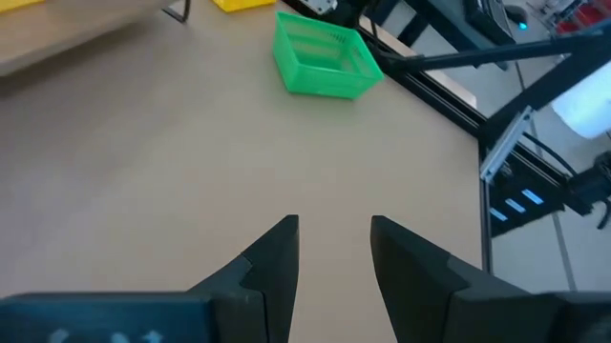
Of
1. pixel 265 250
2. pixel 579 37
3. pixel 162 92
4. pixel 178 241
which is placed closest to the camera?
pixel 265 250

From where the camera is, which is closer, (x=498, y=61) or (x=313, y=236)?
(x=313, y=236)

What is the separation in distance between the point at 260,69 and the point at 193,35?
0.335 feet

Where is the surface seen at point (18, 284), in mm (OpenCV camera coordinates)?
(-204, 77, 215)

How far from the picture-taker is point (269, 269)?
6.6 centimetres

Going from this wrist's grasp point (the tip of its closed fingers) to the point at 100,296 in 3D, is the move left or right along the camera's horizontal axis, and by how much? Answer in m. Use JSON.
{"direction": "left", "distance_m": 0.034}

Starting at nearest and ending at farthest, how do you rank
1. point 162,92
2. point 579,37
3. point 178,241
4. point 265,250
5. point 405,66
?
point 265,250 < point 178,241 < point 162,92 < point 579,37 < point 405,66

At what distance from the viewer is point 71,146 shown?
27.9 cm

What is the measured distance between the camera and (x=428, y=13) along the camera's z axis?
940 mm

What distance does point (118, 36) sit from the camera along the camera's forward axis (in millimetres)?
371

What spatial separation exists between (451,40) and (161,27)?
0.839m

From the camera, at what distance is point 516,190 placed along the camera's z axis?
0.692 m

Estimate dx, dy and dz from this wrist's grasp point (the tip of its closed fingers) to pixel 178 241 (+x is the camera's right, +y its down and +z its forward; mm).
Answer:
(-129, 42, 171)

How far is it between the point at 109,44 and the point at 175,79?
8.1cm

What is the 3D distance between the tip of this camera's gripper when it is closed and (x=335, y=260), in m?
0.253

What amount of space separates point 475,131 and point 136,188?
0.656 m

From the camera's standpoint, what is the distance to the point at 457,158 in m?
0.603

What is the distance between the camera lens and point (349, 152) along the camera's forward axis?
459mm

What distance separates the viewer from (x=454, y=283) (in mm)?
61

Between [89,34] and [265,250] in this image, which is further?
[89,34]

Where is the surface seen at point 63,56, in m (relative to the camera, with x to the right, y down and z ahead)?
(-0.258, -0.125, 0.322)

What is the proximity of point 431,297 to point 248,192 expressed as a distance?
29.2 centimetres

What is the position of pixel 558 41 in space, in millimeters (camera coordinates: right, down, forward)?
(410, -220, 502)

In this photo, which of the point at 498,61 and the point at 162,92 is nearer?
the point at 162,92

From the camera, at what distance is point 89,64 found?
1.090ft

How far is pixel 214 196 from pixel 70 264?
13.0 centimetres

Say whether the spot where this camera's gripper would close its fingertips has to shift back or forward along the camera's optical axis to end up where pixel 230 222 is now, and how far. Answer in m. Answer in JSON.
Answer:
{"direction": "forward", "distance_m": 0.205}
